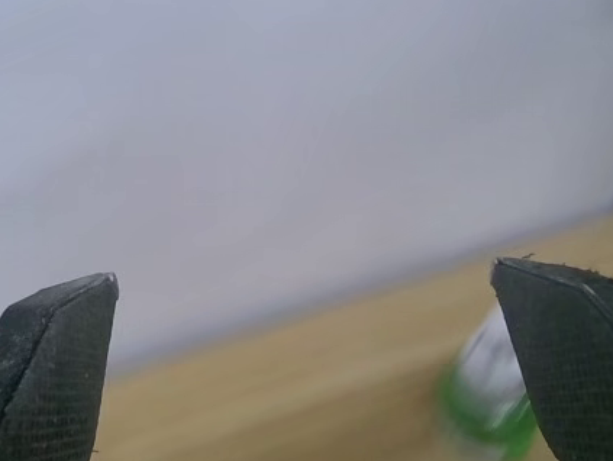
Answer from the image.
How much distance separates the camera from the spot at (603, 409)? 0.074 meters
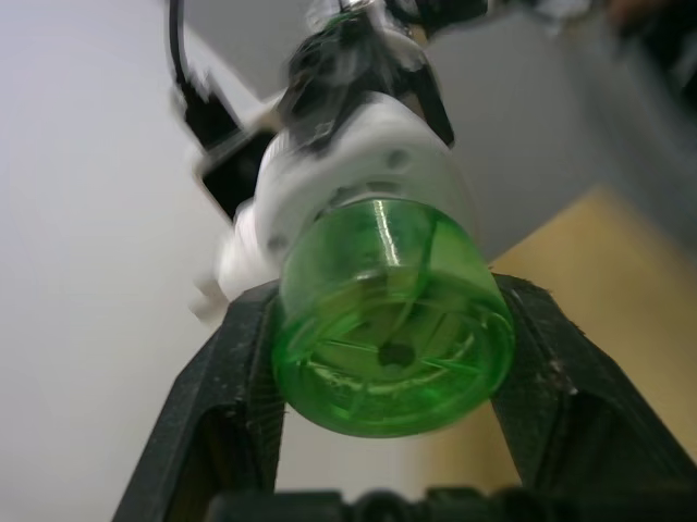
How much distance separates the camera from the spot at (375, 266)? 0.069 meters
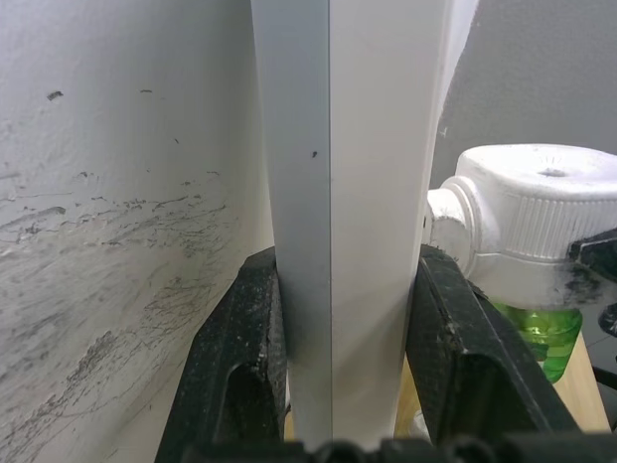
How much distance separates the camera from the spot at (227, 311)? 0.071 meters
